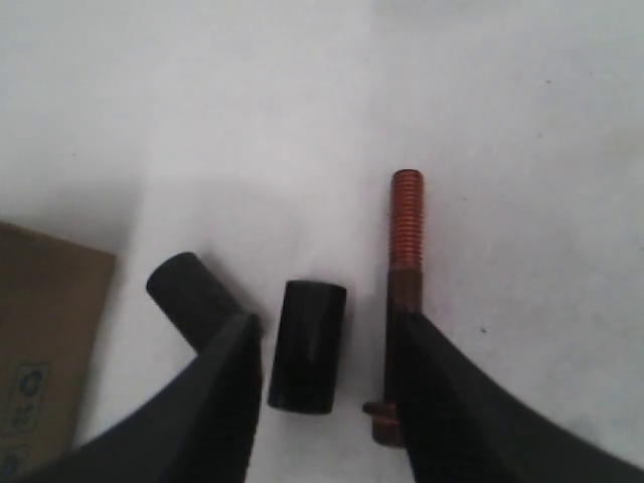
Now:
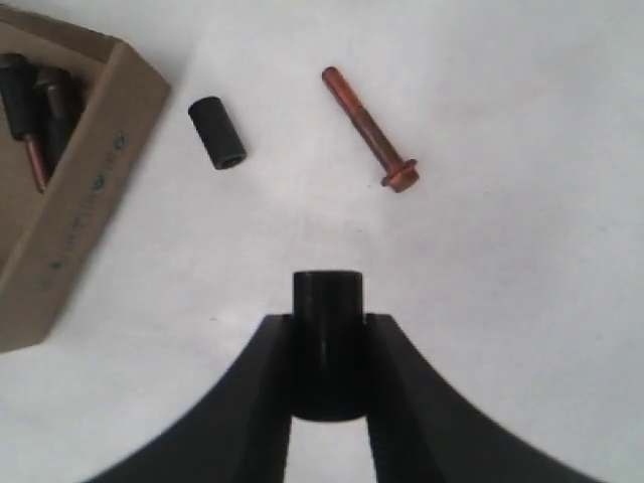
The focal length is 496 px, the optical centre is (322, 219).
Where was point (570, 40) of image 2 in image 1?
out of view
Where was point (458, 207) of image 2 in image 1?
out of view
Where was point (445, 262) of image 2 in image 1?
out of view
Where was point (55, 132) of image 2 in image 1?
out of view
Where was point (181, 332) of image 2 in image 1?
out of view
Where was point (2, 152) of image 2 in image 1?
out of view
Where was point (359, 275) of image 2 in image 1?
moved
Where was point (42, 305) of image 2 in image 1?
out of view
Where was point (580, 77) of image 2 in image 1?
out of view
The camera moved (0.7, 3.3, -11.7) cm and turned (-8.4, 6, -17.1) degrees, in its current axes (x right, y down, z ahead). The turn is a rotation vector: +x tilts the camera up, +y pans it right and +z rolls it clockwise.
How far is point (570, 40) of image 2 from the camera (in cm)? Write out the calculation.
In image 1: out of view, so can't triangulate
Estimated depth ≈ 27.1 cm
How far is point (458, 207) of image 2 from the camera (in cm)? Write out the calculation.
In image 1: out of view, so can't triangulate
Estimated depth ≈ 26.7 cm
